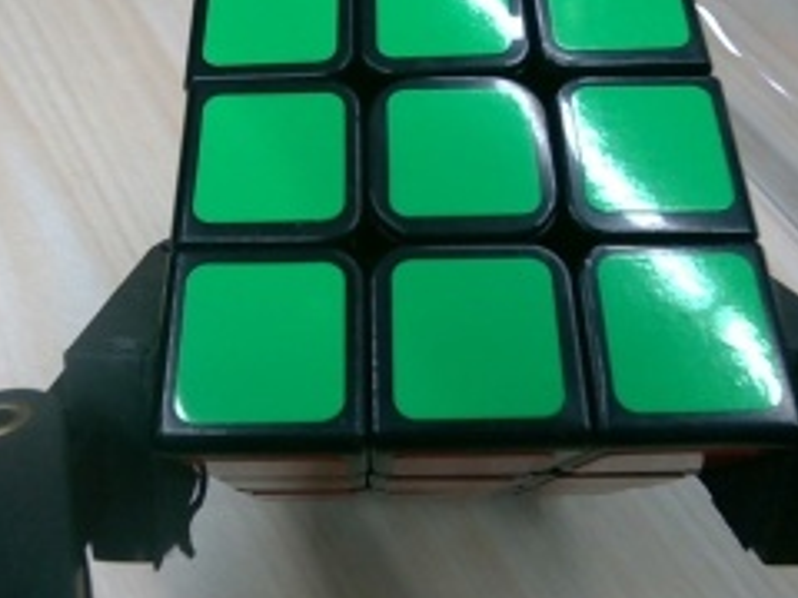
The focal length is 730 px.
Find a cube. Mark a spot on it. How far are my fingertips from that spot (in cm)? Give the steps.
Where the fingertips would meet: at (428, 270), depth: about 11.2 cm
Cube: at (463, 161), depth: about 6.3 cm
Forward = object depth - fingertip depth = 6.3 - 11.2 = -4.9 cm
Right of the fingertips: about -0.1 cm
Down from the fingertips: about -1.2 cm
Total distance = sqrt(forward^2 + right^2 + down^2) = sqrt((-4.9)^2 + (-0.1)^2 + (-1.2)^2) = 5.0 cm
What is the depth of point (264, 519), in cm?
12.3
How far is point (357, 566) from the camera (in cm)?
12.0
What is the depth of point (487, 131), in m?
0.06
